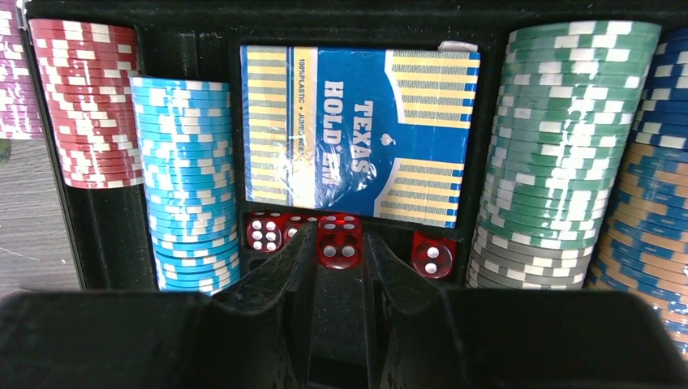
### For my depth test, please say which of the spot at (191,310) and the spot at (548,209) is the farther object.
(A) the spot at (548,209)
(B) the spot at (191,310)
A

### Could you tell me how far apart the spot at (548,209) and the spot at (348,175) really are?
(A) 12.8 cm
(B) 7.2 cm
B

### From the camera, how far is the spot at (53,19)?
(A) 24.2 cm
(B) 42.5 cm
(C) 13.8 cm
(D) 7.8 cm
C

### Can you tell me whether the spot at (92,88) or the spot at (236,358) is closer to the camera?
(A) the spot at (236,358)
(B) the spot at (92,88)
A

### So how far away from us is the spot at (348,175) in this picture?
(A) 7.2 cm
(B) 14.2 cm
B

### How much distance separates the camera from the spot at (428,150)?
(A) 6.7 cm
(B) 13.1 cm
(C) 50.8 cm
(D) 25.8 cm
B

